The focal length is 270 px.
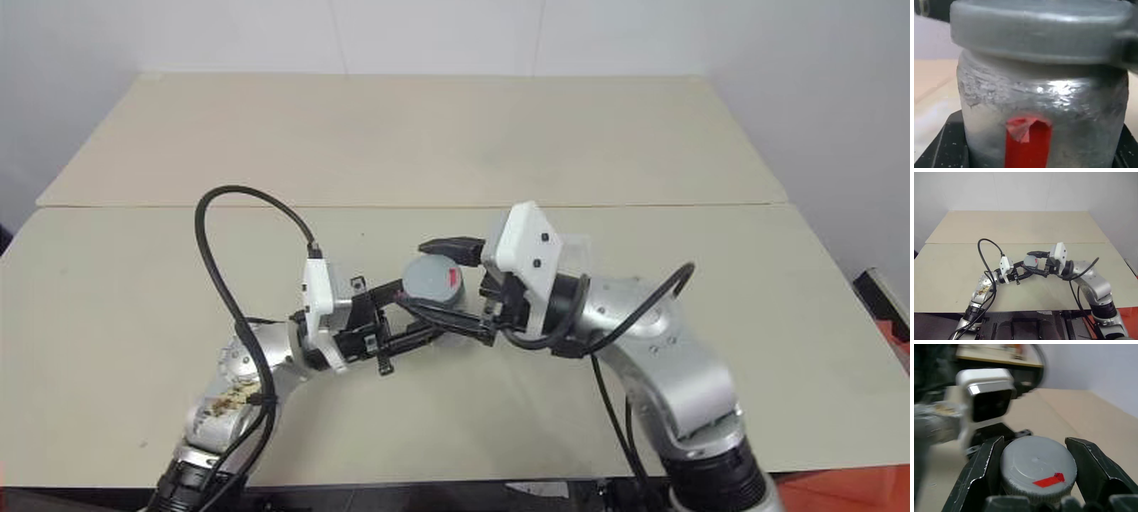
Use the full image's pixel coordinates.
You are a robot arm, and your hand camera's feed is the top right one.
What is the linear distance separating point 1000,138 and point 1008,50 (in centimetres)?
2.0

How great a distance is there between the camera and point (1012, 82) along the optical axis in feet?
0.183

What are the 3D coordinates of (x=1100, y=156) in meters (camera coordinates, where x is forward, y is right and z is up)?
(0.062, 0.017, -0.017)

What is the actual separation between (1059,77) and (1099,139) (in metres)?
0.018

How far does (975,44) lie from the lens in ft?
0.185

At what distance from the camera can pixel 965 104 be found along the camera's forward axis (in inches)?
2.49

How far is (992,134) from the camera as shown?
60 millimetres

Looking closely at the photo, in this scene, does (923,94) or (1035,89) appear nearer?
(1035,89)

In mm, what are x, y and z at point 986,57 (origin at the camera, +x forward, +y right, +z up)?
(57, -8, 6)

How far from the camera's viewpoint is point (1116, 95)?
0.060m

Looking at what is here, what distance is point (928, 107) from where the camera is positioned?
0.384 m

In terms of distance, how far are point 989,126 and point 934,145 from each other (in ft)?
0.064

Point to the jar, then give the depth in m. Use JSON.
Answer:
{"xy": [1043, 139], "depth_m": 0.056}

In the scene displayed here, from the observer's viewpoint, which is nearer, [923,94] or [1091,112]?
[1091,112]

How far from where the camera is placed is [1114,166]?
67mm

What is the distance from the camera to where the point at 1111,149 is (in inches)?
2.54
